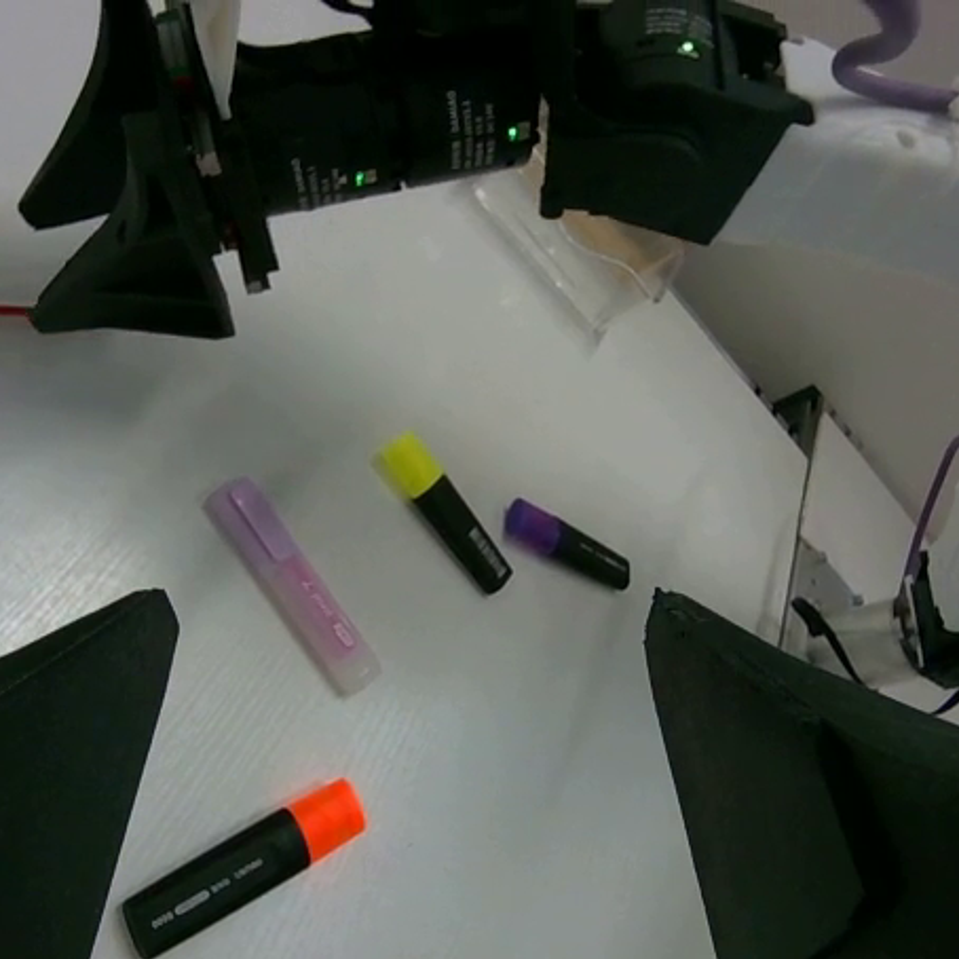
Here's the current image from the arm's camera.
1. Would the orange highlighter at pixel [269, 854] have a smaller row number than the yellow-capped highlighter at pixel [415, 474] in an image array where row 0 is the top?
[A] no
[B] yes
A
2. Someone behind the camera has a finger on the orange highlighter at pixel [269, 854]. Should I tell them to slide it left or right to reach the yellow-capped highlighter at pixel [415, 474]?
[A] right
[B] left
A
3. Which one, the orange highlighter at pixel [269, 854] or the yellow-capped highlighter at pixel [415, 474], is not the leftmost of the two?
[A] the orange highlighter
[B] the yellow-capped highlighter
B
